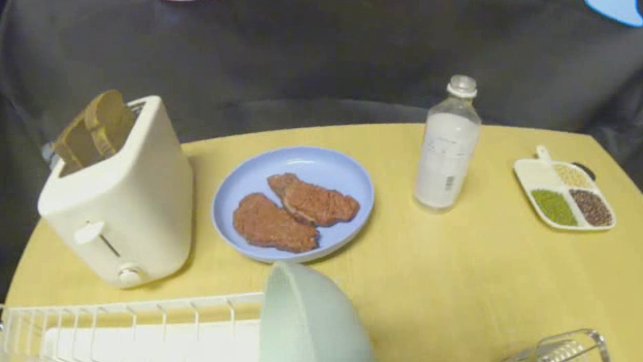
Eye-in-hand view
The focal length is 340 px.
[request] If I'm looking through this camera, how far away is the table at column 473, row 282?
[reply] Maybe 0.332 meters.
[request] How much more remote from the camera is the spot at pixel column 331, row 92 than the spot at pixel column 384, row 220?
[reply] Just about 0.266 meters.
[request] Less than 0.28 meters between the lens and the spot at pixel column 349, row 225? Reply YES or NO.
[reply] NO
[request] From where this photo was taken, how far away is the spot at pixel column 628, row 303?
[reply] Maybe 0.276 meters.
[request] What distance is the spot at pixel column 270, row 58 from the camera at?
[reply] I'd estimate 0.625 meters.
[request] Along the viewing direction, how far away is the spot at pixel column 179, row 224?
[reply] Depth: 0.363 meters.
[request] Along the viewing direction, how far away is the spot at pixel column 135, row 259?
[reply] The spot at pixel column 135, row 259 sits about 0.313 meters away.
